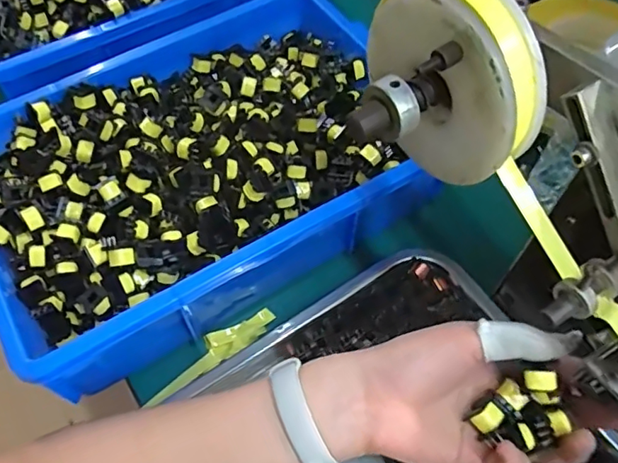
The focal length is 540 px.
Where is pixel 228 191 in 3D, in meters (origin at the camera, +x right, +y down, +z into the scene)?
(-0.061, -0.030, 0.401)

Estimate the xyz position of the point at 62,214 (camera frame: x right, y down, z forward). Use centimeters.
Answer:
(-18.1, -1.2, 38.7)

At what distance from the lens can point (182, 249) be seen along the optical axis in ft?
1.25

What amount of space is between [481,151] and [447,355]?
115mm

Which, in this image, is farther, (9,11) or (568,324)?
(9,11)

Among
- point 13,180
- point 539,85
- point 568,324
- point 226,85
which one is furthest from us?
point 226,85

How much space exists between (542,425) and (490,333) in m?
0.06

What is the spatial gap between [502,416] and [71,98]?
1.309 ft

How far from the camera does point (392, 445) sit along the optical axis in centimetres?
30.1

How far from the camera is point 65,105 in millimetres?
446

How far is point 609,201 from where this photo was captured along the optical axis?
10.27 inches

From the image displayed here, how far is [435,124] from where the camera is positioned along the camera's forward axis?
278mm

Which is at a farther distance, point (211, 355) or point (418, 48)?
point (211, 355)

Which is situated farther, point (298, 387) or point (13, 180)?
point (13, 180)

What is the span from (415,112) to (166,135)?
22.8 centimetres

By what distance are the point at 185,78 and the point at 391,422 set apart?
1.140 ft

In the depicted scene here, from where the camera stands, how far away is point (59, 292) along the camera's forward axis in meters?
0.38

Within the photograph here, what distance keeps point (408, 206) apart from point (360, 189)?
105mm

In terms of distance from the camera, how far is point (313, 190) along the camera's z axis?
42.5cm

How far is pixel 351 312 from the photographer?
1.398 ft

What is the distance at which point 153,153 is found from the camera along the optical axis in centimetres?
39.2

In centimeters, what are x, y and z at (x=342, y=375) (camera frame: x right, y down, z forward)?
(1.9, 8.4, 31.0)

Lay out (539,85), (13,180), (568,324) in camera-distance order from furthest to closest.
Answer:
1. (13,180)
2. (568,324)
3. (539,85)
